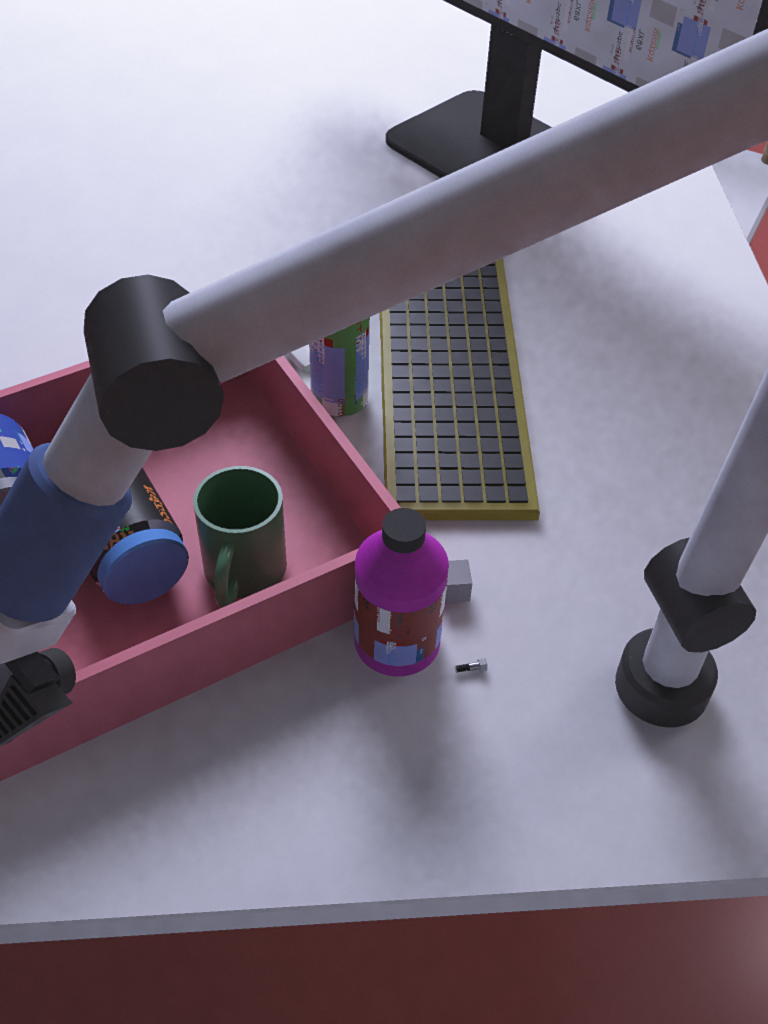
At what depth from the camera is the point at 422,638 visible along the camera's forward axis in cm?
82.2

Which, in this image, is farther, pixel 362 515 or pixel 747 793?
pixel 362 515

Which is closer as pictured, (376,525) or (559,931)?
(376,525)

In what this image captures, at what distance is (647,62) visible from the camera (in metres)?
1.10

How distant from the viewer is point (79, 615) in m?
0.88

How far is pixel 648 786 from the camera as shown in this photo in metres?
0.80

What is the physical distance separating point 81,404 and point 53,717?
338 mm

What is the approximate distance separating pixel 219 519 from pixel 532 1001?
88.2 cm

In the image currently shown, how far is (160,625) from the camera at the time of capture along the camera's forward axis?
34.42 inches

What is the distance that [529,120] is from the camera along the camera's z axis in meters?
1.29

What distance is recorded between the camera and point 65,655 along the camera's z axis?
68.4cm

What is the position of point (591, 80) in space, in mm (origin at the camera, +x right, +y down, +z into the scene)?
(265, -552, 1440)

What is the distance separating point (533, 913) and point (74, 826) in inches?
36.05

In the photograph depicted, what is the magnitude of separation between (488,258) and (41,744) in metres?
0.50

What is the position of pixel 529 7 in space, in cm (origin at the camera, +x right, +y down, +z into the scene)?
(15.1, -52.3, 116.7)

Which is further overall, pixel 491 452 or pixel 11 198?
pixel 11 198

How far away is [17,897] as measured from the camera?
0.74 m
